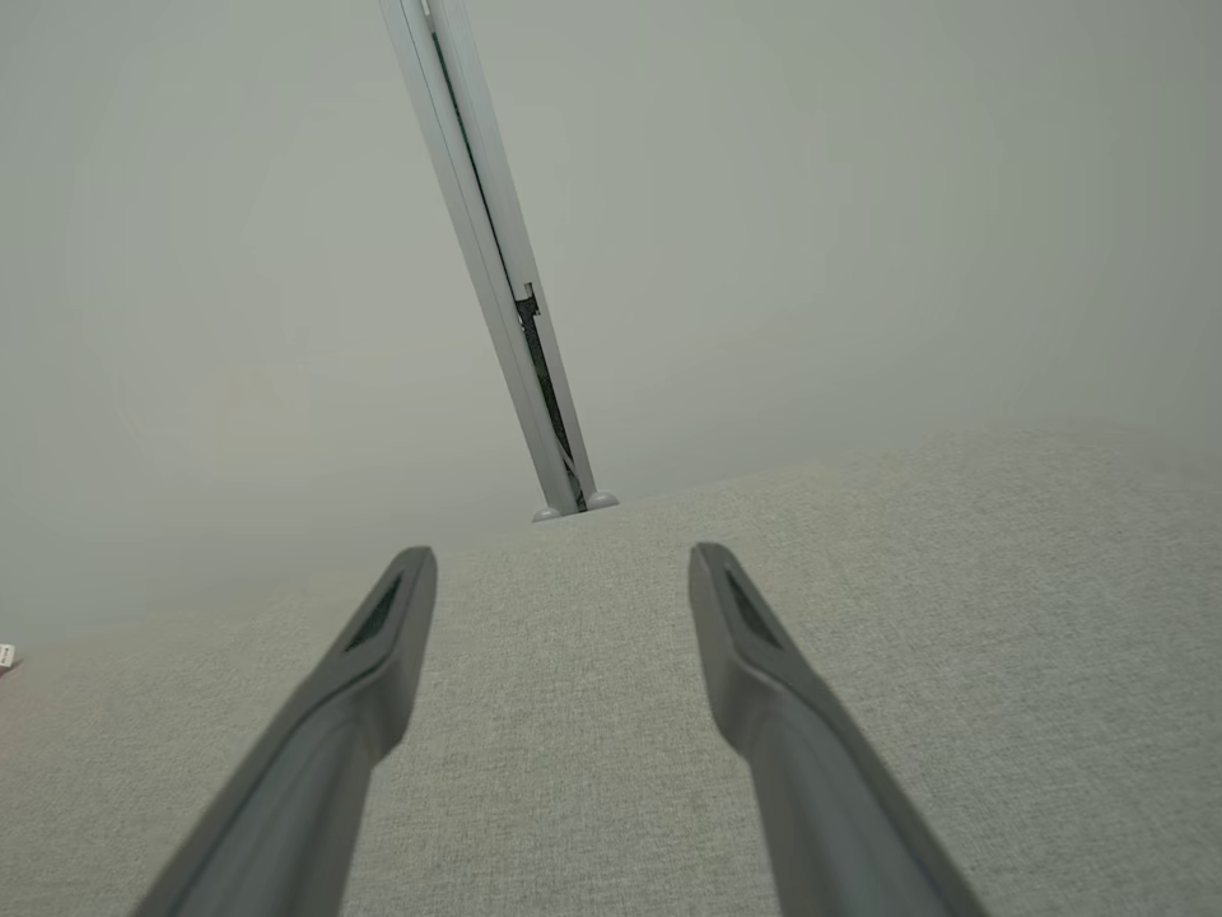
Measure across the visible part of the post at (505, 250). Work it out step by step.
True span ≈ 7.0 cm
Opposite edges: (466, 262), (530, 243)
Span in the image = √((530 − 466)² + (262 − 243)²) = 67 px
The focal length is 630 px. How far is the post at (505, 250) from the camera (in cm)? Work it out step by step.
Distance = focal length × true span / span in the image = 630 × 7.0 / 67 = 65.8 cm
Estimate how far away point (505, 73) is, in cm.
59.1
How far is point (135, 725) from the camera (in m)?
0.377
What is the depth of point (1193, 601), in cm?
25.6
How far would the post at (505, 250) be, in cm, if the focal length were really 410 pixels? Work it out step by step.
Distance = focal length × true span / span in the image = 410 × 7.0 / 67 = 42.8 cm
